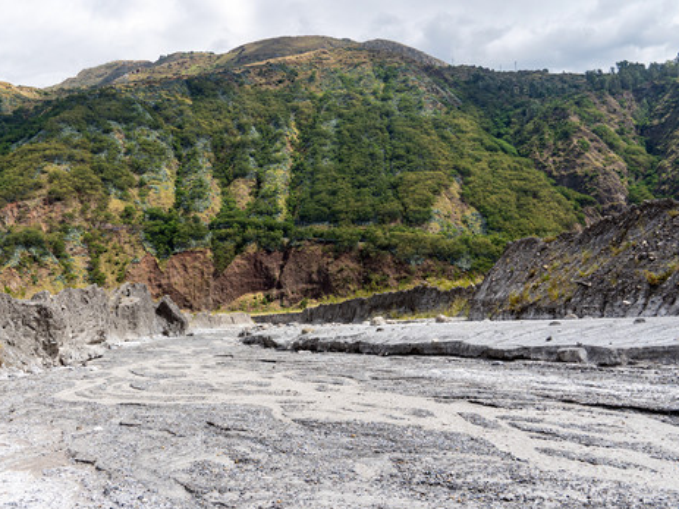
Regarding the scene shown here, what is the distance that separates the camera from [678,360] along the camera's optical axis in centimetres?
897

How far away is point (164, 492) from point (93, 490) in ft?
2.49

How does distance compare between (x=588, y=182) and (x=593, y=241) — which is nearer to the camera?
(x=593, y=241)

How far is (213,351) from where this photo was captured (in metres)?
25.2

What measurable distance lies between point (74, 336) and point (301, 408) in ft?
62.3

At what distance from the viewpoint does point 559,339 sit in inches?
457

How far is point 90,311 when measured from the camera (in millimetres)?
27734

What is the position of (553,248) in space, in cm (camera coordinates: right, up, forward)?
(838, 23, 2115)

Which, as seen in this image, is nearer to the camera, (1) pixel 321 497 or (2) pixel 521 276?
(1) pixel 321 497

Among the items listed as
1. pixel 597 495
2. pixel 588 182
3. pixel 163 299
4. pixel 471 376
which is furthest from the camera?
pixel 588 182

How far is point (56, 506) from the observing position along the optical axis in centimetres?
469

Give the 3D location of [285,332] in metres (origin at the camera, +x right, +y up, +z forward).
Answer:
(-3.02, -4.28, 28.73)

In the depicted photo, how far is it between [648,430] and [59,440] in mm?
7603

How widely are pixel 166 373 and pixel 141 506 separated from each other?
1202 centimetres

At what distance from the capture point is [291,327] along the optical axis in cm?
3261

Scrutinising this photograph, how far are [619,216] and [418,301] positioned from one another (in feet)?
59.3

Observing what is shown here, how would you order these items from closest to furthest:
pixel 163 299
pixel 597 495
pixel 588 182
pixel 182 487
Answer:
pixel 597 495, pixel 182 487, pixel 163 299, pixel 588 182

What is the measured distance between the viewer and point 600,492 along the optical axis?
4.39 meters

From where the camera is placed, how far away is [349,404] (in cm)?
886

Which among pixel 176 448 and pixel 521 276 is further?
pixel 521 276

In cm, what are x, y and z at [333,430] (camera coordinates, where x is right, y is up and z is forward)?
(-9, -241, 718)

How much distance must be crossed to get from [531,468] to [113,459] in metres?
4.71

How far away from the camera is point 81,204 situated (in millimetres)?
68552
